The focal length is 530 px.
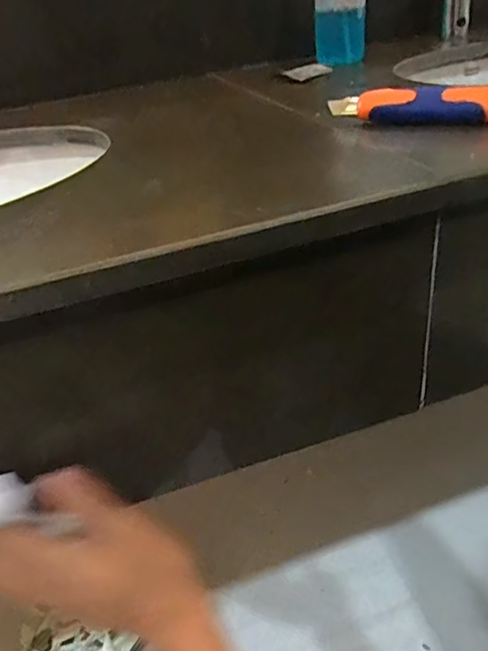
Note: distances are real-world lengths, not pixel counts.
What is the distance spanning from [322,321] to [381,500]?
1073mm

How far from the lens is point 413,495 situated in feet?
4.314

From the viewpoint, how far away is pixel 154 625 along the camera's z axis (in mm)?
335

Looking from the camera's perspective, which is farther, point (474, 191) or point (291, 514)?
point (291, 514)

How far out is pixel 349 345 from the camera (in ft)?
1.285

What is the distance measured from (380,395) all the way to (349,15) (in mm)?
535

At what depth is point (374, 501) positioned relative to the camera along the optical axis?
4.336 ft

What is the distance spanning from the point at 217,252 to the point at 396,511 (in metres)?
1.209

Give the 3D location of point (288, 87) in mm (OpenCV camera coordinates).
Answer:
(55, -295, 639)

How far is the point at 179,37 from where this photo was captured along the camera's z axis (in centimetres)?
77.9

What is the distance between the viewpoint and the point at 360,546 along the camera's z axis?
994 mm

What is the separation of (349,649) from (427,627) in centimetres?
13.2

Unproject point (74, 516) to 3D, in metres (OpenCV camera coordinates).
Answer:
(-0.102, 0.115, 0.322)

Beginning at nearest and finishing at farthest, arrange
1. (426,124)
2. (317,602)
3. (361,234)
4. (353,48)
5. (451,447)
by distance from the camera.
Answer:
(361,234), (426,124), (353,48), (317,602), (451,447)

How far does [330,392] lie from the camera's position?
1.348 feet

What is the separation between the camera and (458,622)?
0.894 m

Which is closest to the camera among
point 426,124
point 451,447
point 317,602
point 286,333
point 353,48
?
point 286,333

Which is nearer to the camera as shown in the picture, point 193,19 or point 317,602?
point 193,19

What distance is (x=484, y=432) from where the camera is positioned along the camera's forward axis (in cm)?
126.1

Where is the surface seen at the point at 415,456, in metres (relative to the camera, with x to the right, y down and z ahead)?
(0.402, 0.305, 1.257)

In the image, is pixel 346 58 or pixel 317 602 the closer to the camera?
pixel 346 58

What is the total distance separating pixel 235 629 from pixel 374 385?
682 millimetres

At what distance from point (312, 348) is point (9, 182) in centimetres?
47.6
